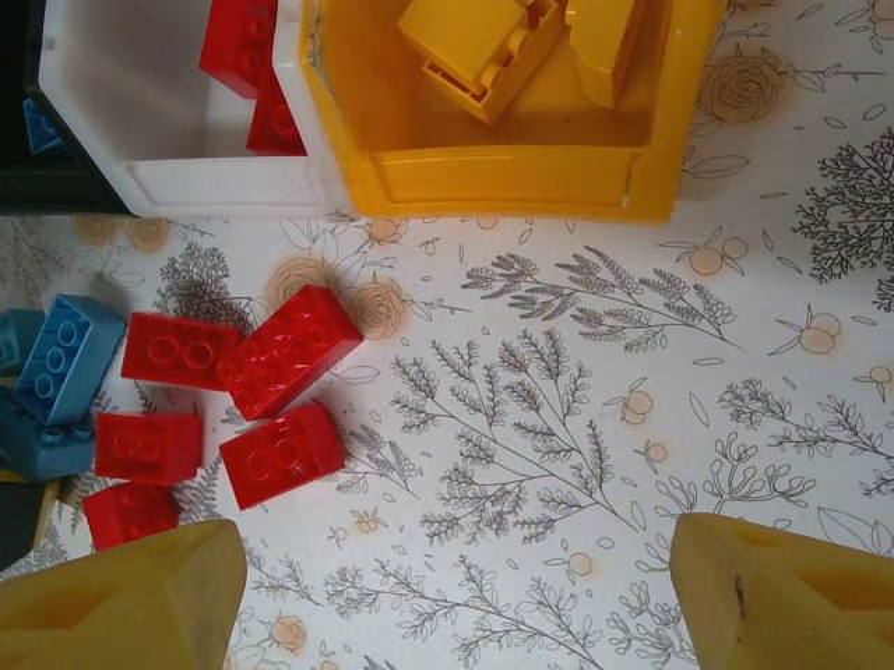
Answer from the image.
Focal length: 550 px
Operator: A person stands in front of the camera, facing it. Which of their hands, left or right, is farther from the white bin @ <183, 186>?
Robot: left
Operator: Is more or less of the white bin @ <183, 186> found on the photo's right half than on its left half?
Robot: less
